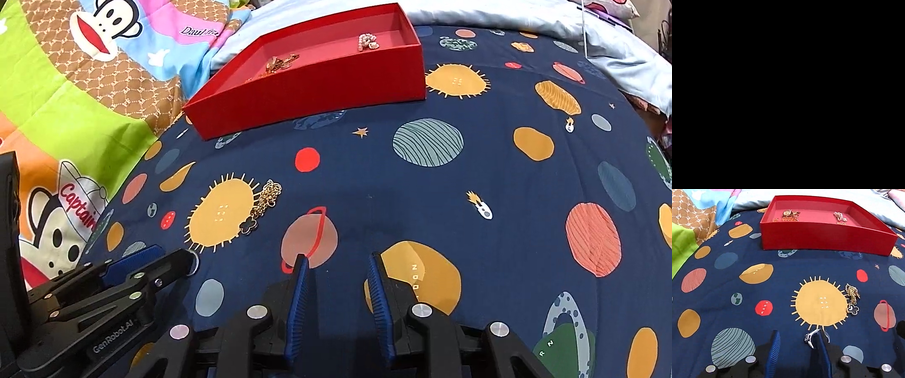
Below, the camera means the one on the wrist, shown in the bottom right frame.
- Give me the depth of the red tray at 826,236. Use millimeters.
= 198
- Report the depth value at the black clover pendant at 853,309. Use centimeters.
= 14
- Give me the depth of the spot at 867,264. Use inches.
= 8
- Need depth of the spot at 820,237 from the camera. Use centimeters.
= 20
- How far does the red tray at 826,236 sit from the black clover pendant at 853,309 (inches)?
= 5
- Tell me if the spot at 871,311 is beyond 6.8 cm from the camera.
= Yes
